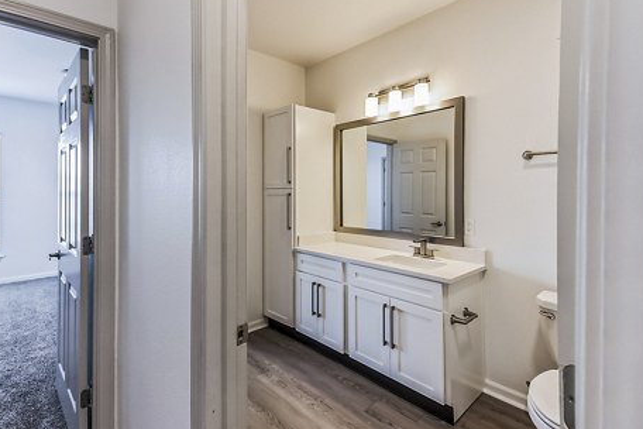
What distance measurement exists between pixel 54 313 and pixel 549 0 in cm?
493

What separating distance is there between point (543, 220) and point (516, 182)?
0.87 feet

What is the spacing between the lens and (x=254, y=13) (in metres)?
2.46

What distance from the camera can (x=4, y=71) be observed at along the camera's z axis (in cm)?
332

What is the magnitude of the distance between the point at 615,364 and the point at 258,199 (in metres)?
3.13

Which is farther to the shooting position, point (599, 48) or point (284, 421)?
point (284, 421)

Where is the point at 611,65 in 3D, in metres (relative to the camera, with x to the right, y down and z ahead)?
(0.26, -0.14, 0.33)

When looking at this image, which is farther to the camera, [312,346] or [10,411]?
[312,346]

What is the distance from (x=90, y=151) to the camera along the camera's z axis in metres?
1.50

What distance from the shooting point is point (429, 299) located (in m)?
2.11

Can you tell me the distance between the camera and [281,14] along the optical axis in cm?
249

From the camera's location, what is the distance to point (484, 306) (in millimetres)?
2397

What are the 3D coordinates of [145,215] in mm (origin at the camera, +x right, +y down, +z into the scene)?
(-664, 1, 1259)

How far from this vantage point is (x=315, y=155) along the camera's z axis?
3.16m

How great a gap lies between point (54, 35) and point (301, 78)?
2.45 meters

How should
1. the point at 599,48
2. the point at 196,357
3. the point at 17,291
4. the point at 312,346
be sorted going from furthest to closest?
the point at 17,291, the point at 312,346, the point at 196,357, the point at 599,48

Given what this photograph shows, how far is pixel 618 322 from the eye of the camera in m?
0.34

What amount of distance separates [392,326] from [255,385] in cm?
99

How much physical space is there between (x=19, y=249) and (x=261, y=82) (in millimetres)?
4254

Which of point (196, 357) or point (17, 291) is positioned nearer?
point (196, 357)

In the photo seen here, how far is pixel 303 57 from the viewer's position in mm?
3269

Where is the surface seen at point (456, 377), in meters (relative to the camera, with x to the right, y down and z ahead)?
(0.76, 0.93, 2.12)

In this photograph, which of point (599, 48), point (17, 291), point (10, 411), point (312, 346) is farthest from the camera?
point (17, 291)
